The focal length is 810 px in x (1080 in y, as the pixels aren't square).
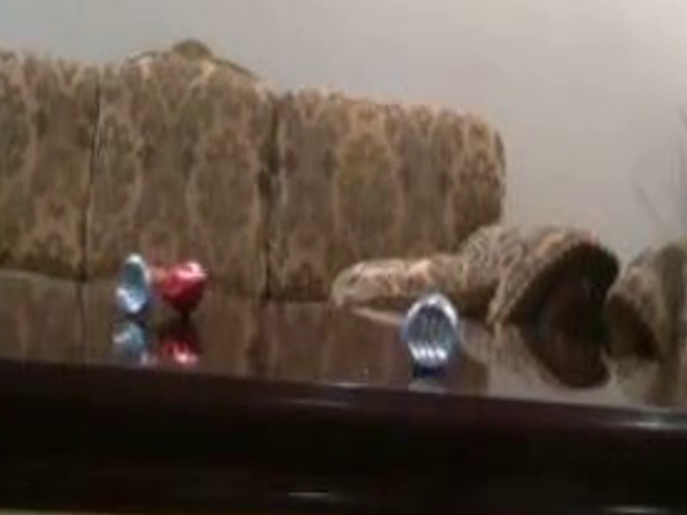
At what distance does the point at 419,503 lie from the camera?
764 mm

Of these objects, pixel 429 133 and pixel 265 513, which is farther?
pixel 429 133

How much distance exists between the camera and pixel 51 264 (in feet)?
7.233

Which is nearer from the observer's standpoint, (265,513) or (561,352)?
(265,513)

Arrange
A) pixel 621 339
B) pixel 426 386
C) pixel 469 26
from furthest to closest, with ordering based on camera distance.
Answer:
pixel 469 26
pixel 621 339
pixel 426 386

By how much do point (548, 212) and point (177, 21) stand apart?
143.3 cm

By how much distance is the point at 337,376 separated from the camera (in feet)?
2.510

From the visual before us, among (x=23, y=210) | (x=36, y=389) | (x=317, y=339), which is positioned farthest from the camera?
(x=23, y=210)

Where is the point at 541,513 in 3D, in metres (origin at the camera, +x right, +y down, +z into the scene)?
(0.198, 0.192, 0.787)

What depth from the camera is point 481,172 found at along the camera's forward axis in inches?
103.63

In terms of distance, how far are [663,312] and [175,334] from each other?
129.4 cm

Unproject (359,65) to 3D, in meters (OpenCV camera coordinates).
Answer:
(0.061, -0.508, 2.901)

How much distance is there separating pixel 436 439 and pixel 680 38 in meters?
2.739

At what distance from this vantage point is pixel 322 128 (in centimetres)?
257.3

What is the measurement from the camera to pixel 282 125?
2.584 m

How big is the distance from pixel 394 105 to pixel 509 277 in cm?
76.9

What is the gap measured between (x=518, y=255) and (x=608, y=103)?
1.175m

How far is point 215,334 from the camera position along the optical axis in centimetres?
93.1

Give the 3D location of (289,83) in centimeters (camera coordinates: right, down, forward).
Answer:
(-18.4, -45.5, 286.3)

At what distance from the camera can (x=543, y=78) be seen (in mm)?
3004

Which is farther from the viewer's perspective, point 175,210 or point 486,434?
point 175,210

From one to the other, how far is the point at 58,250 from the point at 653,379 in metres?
1.846

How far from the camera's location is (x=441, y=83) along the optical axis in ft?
9.665
